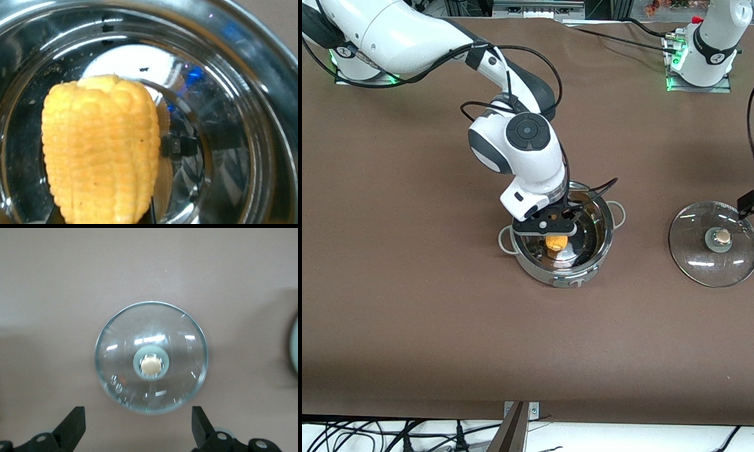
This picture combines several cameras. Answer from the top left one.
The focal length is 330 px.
[INFO] depth at pixel x=265, y=7: 26.3 cm.
[INFO] the corn seen at x=102, y=168 to pixel x=62, y=206 straight line: 2.4 cm.
[INFO] pixel x=261, y=149 distance from pixel x=17, y=97: 15.5 cm.
[INFO] pixel x=261, y=149 depth (from camera): 17.3 cm.
